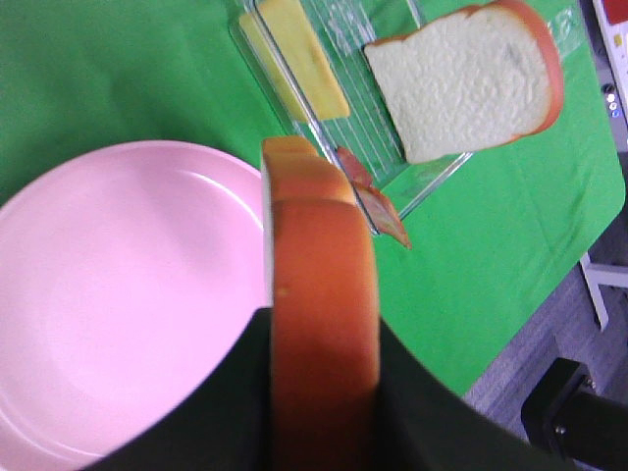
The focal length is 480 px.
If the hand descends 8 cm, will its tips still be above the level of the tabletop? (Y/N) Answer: Y
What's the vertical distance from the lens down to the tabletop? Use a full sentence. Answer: The lens's height over the tabletop is 30.9 cm.
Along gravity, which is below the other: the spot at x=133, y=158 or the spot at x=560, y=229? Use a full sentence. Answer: Of the spot at x=133, y=158 and the spot at x=560, y=229, the spot at x=560, y=229 is lower.
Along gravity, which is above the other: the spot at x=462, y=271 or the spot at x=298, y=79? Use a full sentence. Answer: The one that's higher is the spot at x=298, y=79.
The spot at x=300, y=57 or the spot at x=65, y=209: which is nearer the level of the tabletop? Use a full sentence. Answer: The one that's lower is the spot at x=65, y=209.
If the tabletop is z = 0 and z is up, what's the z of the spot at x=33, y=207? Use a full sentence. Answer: The spot at x=33, y=207 is 2.3 cm above the tabletop.
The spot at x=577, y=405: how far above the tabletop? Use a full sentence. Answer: Relative to the tabletop, the height of the spot at x=577, y=405 is 4.3 cm.
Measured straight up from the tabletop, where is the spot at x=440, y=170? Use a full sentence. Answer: Measured up from the tabletop, the spot at x=440, y=170 is at 4.2 cm.
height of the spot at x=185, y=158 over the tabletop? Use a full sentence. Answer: The spot at x=185, y=158 is 2.6 cm above the tabletop.
